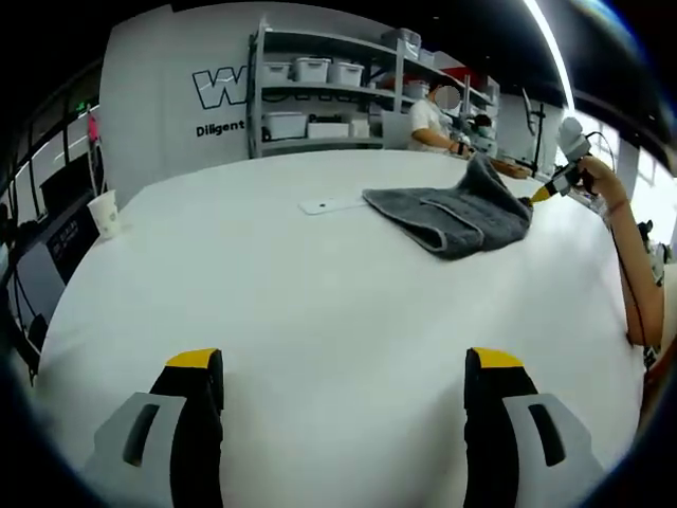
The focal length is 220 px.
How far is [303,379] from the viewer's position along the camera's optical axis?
126mm

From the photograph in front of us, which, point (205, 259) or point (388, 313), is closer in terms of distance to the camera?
point (388, 313)

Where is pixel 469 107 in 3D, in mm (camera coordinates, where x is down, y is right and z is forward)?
(-2365, 2040, 2628)

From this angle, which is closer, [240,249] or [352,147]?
[240,249]

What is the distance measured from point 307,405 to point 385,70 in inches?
139.21

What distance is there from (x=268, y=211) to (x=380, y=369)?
11.48 inches

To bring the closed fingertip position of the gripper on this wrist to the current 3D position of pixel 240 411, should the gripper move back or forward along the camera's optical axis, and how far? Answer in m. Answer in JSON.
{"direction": "back", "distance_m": 0.024}

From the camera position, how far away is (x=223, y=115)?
1.785 m

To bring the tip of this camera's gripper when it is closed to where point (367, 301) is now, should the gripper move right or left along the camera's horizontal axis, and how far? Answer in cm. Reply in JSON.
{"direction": "right", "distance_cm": 2.4}

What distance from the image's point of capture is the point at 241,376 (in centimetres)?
12.2

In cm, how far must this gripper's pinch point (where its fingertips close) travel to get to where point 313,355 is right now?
3.2

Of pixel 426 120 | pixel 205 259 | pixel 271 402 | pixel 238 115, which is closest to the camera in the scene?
pixel 271 402

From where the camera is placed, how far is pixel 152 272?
199mm

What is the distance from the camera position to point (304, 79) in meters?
1.525

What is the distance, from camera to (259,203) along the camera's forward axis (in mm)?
369

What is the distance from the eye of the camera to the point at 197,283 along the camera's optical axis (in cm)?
19.3

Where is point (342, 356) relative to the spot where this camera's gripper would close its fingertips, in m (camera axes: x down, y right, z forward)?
(0.020, 0.002, 0.018)

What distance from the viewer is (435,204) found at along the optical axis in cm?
33.7

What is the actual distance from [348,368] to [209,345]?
4.11 inches

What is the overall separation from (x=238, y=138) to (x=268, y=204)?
2227 millimetres

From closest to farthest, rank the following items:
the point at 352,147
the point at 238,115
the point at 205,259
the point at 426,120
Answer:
the point at 205,259 → the point at 426,120 → the point at 238,115 → the point at 352,147

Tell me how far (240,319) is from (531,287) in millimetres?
316

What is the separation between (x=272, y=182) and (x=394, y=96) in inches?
90.47

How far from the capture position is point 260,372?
12.7 centimetres

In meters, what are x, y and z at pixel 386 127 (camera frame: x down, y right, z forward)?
(-0.969, 0.335, 1.509)

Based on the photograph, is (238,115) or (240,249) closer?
(240,249)

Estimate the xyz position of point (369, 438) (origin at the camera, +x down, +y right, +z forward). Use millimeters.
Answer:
(104, 15, 93)
